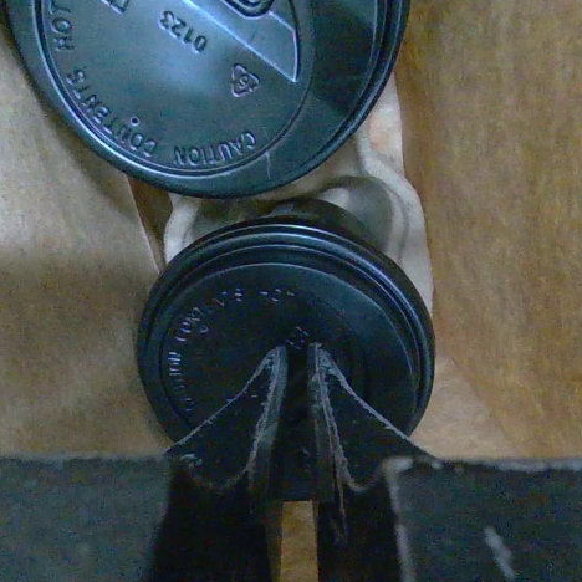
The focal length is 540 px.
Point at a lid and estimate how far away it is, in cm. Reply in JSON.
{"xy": [215, 92], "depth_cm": 13.2}
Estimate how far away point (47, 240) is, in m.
0.14
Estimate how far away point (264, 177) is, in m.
0.14
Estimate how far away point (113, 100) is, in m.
0.14
